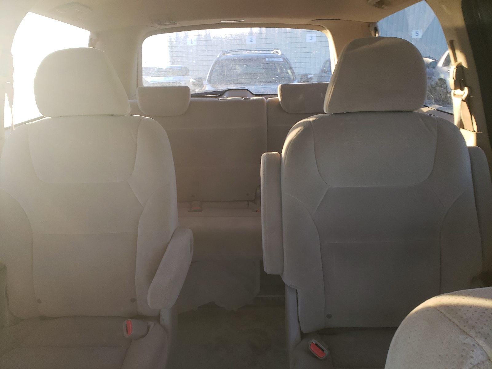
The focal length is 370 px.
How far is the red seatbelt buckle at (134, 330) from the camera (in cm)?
98.5
